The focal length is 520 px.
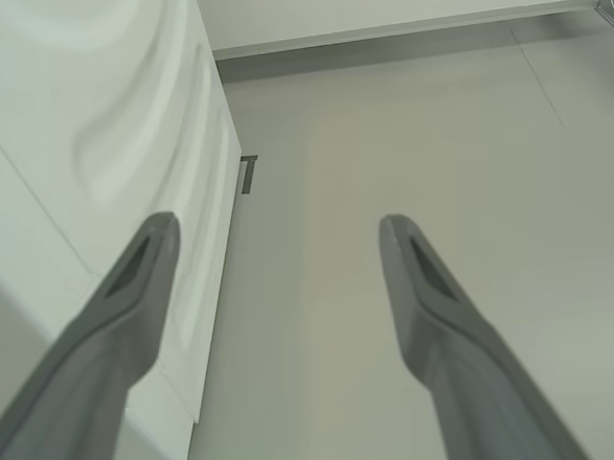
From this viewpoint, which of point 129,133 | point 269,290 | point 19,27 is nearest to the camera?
point 19,27

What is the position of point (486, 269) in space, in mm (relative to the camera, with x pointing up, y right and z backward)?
(-39, 183, -561)

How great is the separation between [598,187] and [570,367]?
0.776 ft

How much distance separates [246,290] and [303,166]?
21.0cm

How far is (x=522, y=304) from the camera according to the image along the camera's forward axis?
1.738 feet

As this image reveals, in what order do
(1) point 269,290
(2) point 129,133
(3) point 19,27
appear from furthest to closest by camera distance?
1. (1) point 269,290
2. (2) point 129,133
3. (3) point 19,27

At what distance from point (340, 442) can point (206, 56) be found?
432mm

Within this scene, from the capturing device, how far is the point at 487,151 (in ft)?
2.227

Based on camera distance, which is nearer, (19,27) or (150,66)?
(19,27)

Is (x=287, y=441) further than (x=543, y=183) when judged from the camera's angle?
No

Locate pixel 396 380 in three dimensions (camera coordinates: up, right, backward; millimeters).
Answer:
(-135, 78, -494)

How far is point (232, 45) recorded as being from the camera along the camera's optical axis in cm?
77.5

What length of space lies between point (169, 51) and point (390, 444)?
39.9 centimetres

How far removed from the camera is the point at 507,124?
2.320 ft

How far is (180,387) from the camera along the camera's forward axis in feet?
1.459

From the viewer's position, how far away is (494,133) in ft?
2.304

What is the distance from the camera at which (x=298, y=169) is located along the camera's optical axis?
710mm

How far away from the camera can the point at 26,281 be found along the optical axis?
252 millimetres

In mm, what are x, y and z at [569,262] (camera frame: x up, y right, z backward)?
(-31, 262, -554)

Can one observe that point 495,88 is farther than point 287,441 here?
Yes

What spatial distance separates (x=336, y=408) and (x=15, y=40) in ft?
1.283

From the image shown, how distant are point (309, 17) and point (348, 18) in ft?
0.195

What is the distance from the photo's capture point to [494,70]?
2.608 ft
